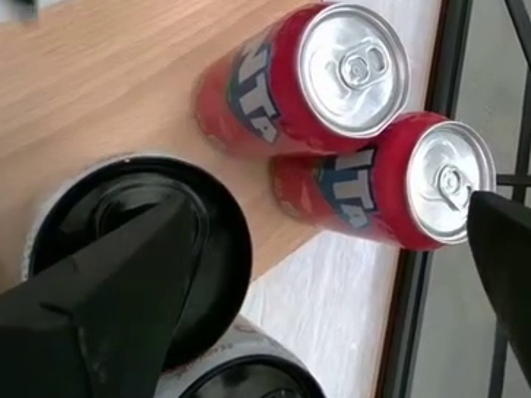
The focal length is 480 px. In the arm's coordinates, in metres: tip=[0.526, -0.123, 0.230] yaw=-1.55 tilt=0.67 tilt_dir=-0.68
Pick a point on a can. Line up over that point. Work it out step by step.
Can: pixel (302, 94)
Where the gripper would land: (156, 213)
Error right in the picture ≈ 0.027 m
Error up in the picture ≈ 0.046 m
Picture right, in the arm's axes = (cos(yaw), sin(yaw)) = (cos(-1.55), sin(-1.55)) = (0.021, -1.000)
Picture up, in the arm's axes = (-sin(yaw), cos(yaw)) = (1.000, 0.021)
Move = error right × picture right + error up × picture up = 0.027 × (0.021, -1.000) + 0.046 × (1.000, 0.021) = (0.047, -0.026) m
Goal = tip + move = (0.526, -0.123) + (0.047, -0.026) = (0.573, -0.149) m
Length of the move = √(0.047² + (-0.026)²) = 0.054 m
Lined up before moving (within 0.02 m)? 0.054 ≥ 0.02, so no
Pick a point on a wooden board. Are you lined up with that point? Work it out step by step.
Wooden board: pixel (25, 100)
Where the gripper would land: (156, 213)
Error right in the picture ≈ -0.070 m
Error up in the picture ≈ 0.057 m
Picture right, in the arm's axes = (cos(yaw), sin(yaw)) = (cos(-1.55), sin(-1.55)) = (0.021, -1.000)
Picture up, in the arm's axes = (-sin(yaw), cos(yaw)) = (1.000, 0.021)
Move = error right × picture right + error up × picture up = -0.070 × (0.021, -1.000) + 0.057 × (1.000, 0.021) = (0.056, 0.071) m
Goal = tip + move = (0.526, -0.123) + (0.056, 0.071) = (0.582, -0.052) m
Length of the move = √(0.056² + 0.071²) = 0.090 m
Lined up (within 0.02 m)? 0.090 ≥ 0.02, so no
